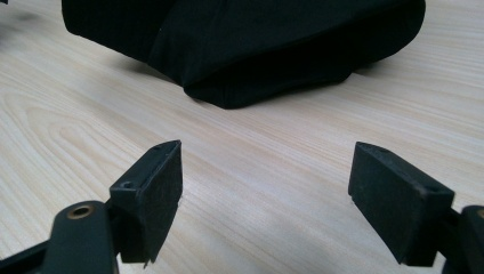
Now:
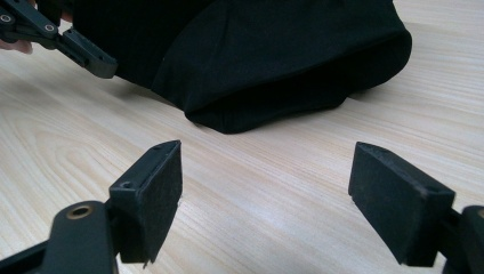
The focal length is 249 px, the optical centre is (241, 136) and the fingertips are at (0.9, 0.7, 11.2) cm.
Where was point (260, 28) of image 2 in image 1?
out of view
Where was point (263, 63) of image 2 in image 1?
[266, 31]
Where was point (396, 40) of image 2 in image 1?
[409, 4]
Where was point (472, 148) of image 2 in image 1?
[482, 123]
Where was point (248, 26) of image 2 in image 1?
out of view
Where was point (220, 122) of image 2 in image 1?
[221, 97]
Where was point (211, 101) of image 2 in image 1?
[211, 72]
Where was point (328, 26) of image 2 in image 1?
out of view
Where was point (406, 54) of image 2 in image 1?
[418, 22]
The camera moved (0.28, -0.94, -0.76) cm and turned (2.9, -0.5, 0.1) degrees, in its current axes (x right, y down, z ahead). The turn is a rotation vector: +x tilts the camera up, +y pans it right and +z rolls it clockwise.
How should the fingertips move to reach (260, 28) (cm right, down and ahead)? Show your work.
Match in image 1: out of view, so can't triangulate
Estimated depth ≈ 18.1 cm
Right of the camera ≈ 1.4 cm
Down from the camera ≈ -8.0 cm
From the fingertips = (right, down, depth) - fingertips = (1.4, -8.0, 18.1) - (0.9, 0.7, 11.2) = (0.5, -8.7, 6.9) cm
Between the fingers? no
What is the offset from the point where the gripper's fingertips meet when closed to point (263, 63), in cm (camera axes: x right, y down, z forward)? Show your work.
Match in image 1: (266, 31)
Lens distortion: small
With the camera's turn undone = (266, 31) rotated by (-2.9, 0.5, -0.1) degrees = (268, 45)
Shift in y = 45 - 63 = -18 px
Pixels from centre = 45 - 136 = -91 px
Depth = (focal length * move down - pixels from centre * move ahead) / shift = (249 * (-0.94) - (-91) * (-0.76)) / (-18) = (-234.06 - 69.16) / (-18) = -303.22 / (-18) = 16.8 cm
Right of the camera = (x - centre x) * depth / focal length = (263 - 241) * 16.8 / 249 = 1.5 cm
Down from the camera = (y - centre y) * depth / focal length = (63 - 136) * 16.8 / 249 = -4.9 cm
From the fingertips = (right, down, depth) - fingertips = (1.5, -4.9, 16.8) - (0.9, 0.7, 11.2) = (0.6, -5.6, 5.6) cm
Between the fingers? no
